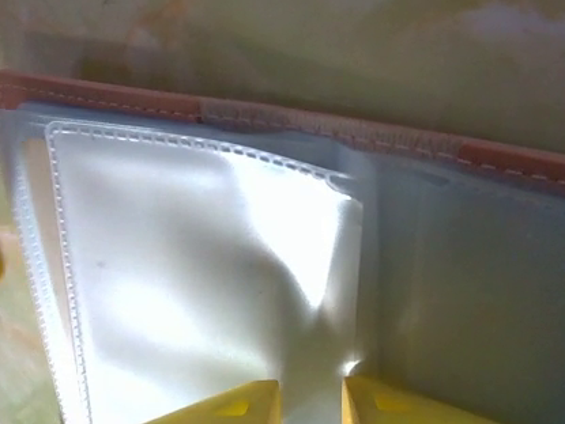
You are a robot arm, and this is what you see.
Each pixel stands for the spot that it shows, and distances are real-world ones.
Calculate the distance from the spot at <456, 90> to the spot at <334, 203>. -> 2.5 centimeters.
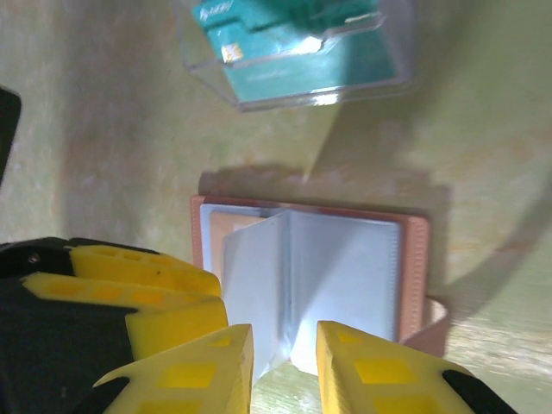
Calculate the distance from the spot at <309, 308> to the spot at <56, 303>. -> 13.3 centimeters.
